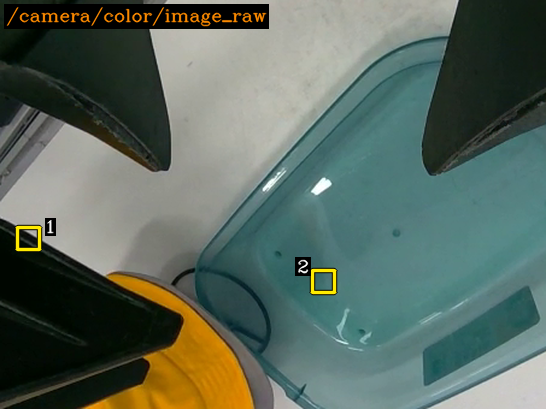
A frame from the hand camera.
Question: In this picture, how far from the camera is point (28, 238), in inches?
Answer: Its depth is about 6.5 in.

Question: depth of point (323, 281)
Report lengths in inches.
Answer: About 20.1 in.

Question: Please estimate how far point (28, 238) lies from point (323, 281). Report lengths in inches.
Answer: Around 15.0 in.

